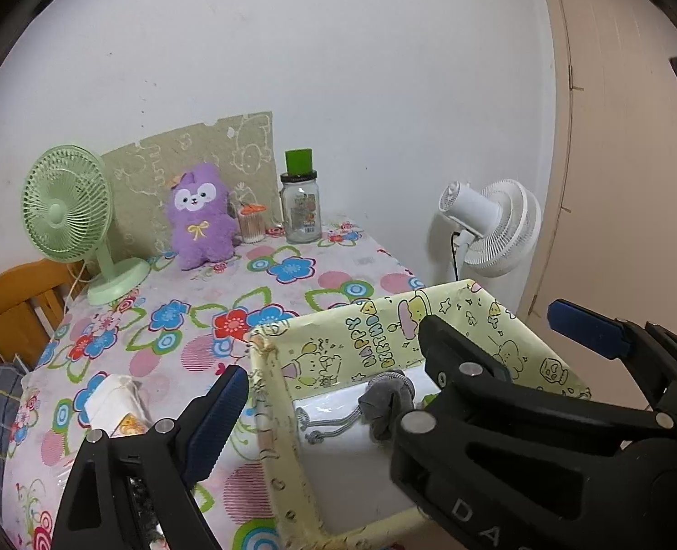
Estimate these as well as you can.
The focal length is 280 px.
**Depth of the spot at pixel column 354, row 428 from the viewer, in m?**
I'd say 0.209 m.

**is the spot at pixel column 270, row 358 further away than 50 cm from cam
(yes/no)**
no

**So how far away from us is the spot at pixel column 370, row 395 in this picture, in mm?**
It's about 186 mm away.

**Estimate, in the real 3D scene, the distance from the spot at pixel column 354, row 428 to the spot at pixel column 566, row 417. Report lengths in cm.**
That's roughly 19.5 cm.

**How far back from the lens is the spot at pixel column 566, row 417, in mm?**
44 mm, roughly.

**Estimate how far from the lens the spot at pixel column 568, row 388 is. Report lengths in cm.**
About 12.8 cm from the camera.

